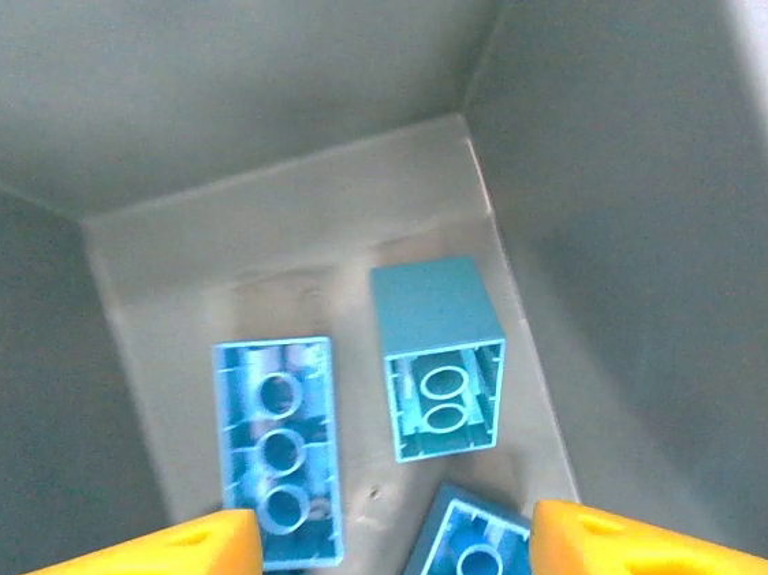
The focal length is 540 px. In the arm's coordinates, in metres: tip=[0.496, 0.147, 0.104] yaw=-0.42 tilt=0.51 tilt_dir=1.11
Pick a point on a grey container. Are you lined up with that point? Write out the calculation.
Grey container: at (291, 82)
Spot straight below the gripper: (388, 454)
Error right in the image ≈ -0.022 m
Error up in the image ≈ 0.095 m
Image right, in the arm's axes = (cos(yaw), sin(yaw)) = (cos(-0.42), sin(-0.42)) = (0.913, -0.408)
Image up, in the arm's axes = (-sin(yaw), cos(yaw)) = (0.408, 0.913)
Move = error right × image right + error up × image up = -0.022 × (0.913, -0.408) + 0.095 × (0.408, 0.913) = (0.019, 0.096) m
New position = tip + move = (0.496, 0.147) + (0.019, 0.096) = (0.515, 0.243) m
Length of the move = √(0.019² + 0.096²) = 0.098 m
Lined up (within 0.02 m)? 0.098 ≥ 0.02, so no
